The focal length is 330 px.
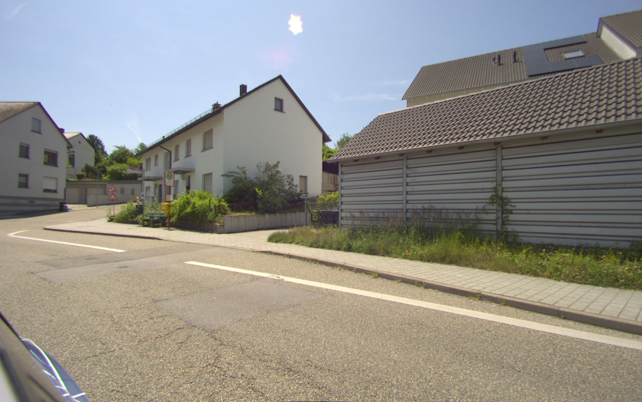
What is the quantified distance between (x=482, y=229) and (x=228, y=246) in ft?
25.6

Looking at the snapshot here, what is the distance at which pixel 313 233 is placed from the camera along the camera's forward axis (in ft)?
37.8

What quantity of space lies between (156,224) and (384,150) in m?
14.3

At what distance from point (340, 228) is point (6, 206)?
33670 millimetres

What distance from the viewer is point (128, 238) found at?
47.6 feet

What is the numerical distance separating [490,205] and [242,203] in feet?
41.6

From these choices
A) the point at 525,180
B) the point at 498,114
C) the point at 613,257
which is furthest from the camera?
the point at 498,114

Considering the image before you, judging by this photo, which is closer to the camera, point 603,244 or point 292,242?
point 603,244

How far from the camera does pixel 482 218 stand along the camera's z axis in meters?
8.10

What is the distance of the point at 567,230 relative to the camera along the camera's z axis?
697 cm

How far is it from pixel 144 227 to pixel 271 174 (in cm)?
811

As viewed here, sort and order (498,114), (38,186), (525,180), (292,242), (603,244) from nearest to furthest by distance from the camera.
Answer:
(603,244)
(525,180)
(498,114)
(292,242)
(38,186)

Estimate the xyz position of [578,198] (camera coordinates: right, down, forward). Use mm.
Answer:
(5418, -36, 6889)

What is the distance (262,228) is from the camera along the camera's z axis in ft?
56.8

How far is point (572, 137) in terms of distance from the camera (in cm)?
699

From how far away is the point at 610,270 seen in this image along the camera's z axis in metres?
5.48

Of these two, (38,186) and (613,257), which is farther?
(38,186)

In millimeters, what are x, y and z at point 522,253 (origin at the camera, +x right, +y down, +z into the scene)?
(4108, 1042, 6650)

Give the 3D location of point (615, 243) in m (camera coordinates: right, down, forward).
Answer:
(5.78, 0.81, 6.44)

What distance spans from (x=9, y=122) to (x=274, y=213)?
1128 inches

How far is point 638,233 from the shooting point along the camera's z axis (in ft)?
20.3

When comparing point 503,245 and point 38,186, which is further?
point 38,186

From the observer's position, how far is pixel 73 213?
33827mm
